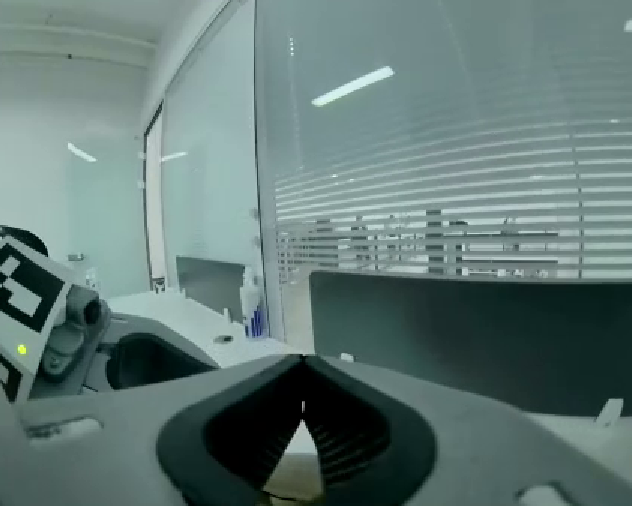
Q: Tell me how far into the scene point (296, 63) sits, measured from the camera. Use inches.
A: 20.3 inches or so.
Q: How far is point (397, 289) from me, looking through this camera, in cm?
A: I'd estimate 41.8 centimetres.
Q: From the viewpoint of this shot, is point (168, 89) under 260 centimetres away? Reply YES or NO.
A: YES
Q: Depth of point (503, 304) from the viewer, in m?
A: Close to 0.302 metres.
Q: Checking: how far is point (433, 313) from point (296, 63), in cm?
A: Around 70.3 centimetres.
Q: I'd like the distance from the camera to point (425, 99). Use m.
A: Depth: 0.348 metres.
